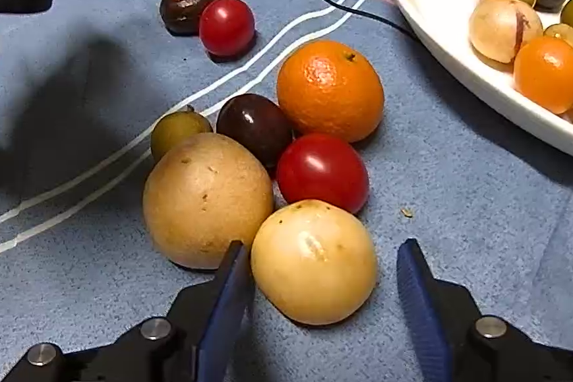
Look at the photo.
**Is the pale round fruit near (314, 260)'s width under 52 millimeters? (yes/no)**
Yes.

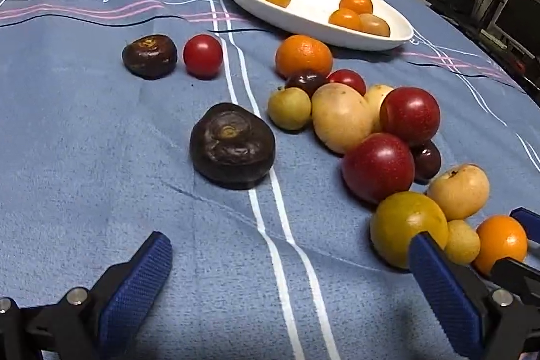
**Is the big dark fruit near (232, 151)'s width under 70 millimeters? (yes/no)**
Yes.

